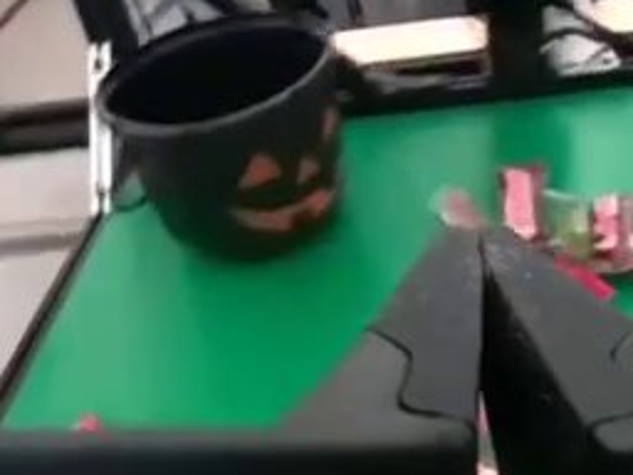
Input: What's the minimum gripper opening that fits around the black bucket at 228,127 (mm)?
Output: 143 millimetres.
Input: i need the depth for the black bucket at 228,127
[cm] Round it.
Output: 50 centimetres.
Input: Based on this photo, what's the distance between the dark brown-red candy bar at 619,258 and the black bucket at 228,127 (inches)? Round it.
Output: 10 inches.
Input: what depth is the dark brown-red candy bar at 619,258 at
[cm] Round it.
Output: 50 centimetres.
